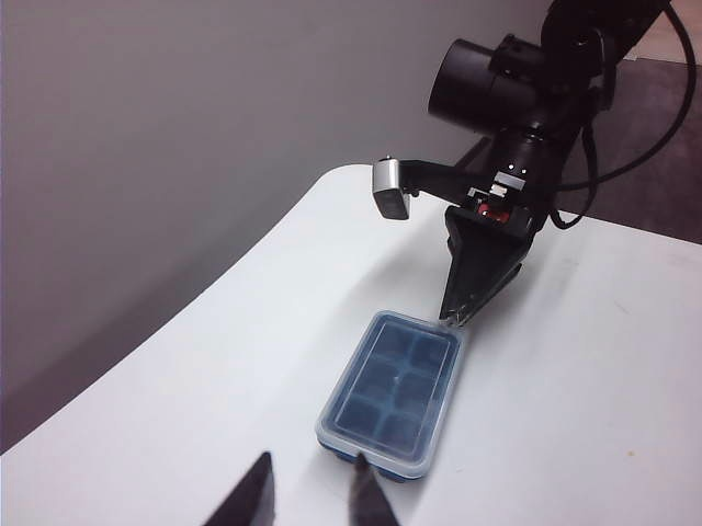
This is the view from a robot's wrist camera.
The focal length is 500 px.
Prompt: Tell me the distance between point <598, 109> and point <285, 117>. Measure in centimeters. Answer in JSON.
Response: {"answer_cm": 63.1}

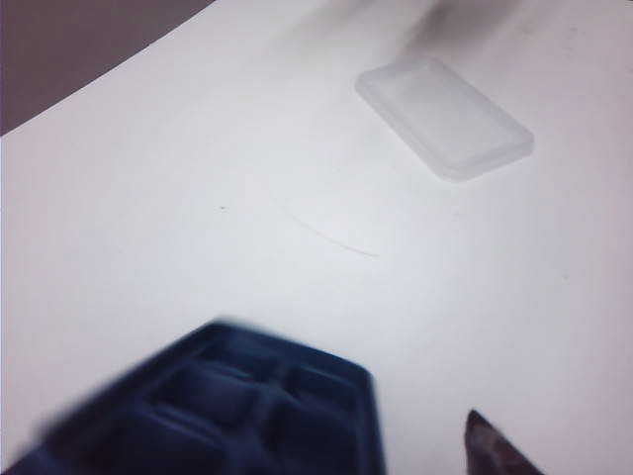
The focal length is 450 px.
Prompt: Tell me the distance between point <291, 18> and point <45, 129>. Measure in centimeters. Answer in JSON.
Response: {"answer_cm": 20.5}

